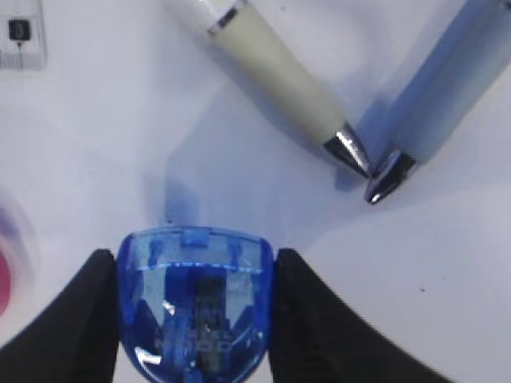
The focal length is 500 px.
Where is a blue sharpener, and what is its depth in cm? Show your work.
Position in the image: (194, 315)
Opposite edges: (118, 307), (269, 316)
Size in pixels = √((269 − 118)² + (316 − 307)²) = 151 px
Real size ≈ 3.2 cm
Distance from the camera = focal length × real size / size in pixels = 500 × 3.2 / 151 = 10.6 cm
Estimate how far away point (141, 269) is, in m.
0.106
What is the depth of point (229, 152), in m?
0.136
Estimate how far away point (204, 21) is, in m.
0.116
